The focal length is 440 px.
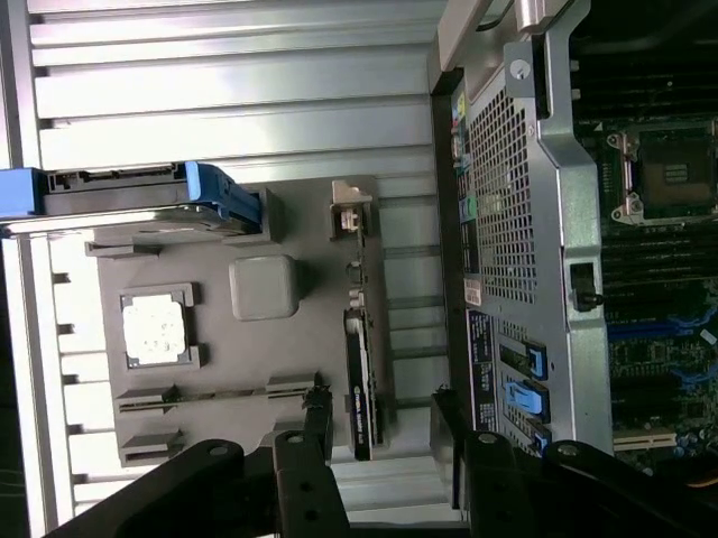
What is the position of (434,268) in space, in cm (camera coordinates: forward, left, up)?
(34.9, -6.1, 0.5)

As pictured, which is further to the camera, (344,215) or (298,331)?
(298,331)

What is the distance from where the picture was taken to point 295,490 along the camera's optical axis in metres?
0.083

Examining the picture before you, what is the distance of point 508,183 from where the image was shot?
0.755 feet

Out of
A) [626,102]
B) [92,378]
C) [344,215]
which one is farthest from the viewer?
[92,378]

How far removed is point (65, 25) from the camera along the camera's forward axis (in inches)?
13.29

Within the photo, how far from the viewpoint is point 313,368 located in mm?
342

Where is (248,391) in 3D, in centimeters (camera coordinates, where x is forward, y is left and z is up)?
(33.2, 8.2, -8.9)

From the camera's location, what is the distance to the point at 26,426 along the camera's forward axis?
34.3 cm

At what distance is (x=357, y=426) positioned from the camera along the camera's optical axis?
27.1cm

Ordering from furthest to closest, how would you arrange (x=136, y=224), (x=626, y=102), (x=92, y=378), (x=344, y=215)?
(x=92, y=378), (x=626, y=102), (x=344, y=215), (x=136, y=224)

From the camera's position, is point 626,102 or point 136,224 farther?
point 626,102

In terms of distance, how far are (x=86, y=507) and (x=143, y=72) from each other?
1.137 feet

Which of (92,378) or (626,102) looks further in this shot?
(92,378)

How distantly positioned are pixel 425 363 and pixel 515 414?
4.03 inches

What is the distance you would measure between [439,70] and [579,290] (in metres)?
0.191

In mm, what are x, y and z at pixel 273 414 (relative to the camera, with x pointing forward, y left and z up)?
(338, 65, -107)

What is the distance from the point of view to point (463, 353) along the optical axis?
1.097 ft

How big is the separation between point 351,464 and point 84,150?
0.323m

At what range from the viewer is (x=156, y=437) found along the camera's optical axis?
12.95 inches

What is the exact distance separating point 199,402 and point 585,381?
0.257 meters

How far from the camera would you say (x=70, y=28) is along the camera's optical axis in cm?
33.8

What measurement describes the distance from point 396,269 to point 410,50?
6.70 inches
